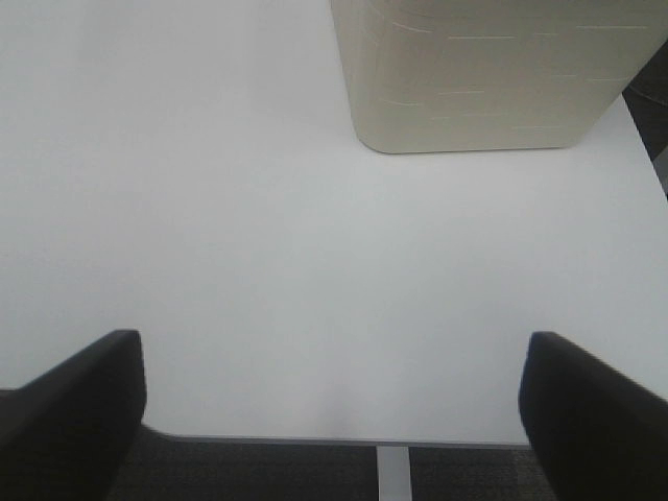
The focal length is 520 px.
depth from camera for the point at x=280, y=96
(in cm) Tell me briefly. Estimated at 48.3 cm.
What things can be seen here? White tabletop, beige box-like object, two dark gripper fingers, grey strip
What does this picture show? It shows a mostly bare white table with a beige container-like object at its far side, seen from above between two dark gripper fingers.
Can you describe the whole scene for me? A plain white tabletop fills most of the view, with part of a beige, box-like object with rounded corners at the top. Dark gripper fingers poke in from the lower left and lower right corners. Below the table's front edge, the area is dark with a light grey vertical strip.
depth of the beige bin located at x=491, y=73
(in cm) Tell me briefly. Depth: 37.8 cm.
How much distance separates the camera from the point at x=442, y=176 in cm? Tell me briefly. Around 44.8 cm.
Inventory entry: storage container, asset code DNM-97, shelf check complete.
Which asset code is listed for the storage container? The listed asset code is DNM-97.
